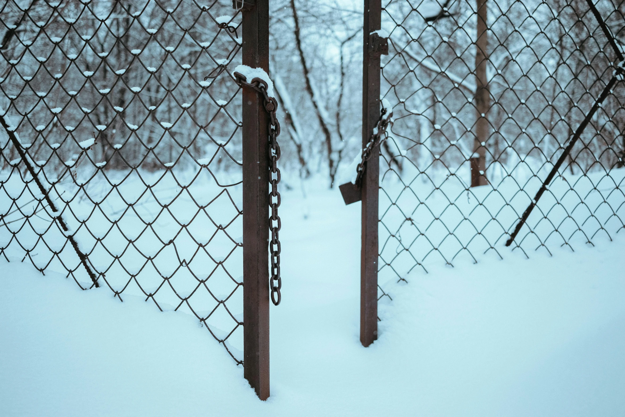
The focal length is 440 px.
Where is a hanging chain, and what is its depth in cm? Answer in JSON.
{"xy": [274, 182], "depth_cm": 86.9}
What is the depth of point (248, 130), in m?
0.885
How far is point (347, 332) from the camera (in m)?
1.187
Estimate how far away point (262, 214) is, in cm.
89.9
